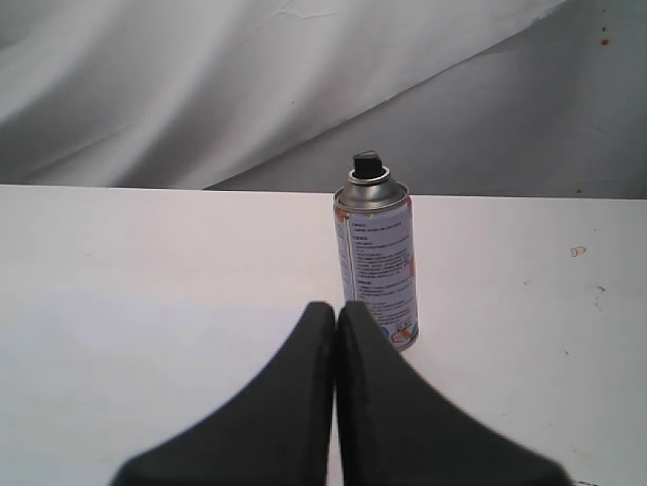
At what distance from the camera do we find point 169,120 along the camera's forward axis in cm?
107.0

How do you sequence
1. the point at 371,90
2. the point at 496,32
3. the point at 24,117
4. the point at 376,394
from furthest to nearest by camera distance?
the point at 24,117
the point at 371,90
the point at 496,32
the point at 376,394

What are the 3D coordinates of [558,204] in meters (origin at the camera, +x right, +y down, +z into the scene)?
(0.284, -0.047, 0.632)

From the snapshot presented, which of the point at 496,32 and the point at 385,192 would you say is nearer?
the point at 385,192

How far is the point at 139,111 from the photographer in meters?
1.100

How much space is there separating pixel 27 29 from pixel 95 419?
1000mm

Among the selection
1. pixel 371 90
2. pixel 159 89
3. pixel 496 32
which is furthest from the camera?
pixel 159 89

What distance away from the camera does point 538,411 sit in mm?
361

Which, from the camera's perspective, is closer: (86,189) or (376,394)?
(376,394)

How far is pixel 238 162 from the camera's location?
108.6 centimetres

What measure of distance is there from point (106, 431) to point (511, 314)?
336 millimetres

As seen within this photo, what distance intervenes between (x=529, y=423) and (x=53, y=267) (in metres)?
0.552

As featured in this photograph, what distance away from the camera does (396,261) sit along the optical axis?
15.68 inches

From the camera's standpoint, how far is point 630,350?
0.402 meters

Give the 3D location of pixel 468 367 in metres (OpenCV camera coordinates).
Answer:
(0.111, 0.095, 0.406)

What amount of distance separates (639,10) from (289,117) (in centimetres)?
59.6

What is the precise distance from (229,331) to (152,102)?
74.9 cm

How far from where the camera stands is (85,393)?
0.432 metres

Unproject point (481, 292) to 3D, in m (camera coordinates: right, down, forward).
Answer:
(0.147, 0.046, 0.491)

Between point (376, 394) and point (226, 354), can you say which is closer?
point (376, 394)

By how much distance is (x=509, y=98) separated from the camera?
2.884ft

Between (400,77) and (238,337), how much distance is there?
613 millimetres

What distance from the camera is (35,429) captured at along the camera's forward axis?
403 mm
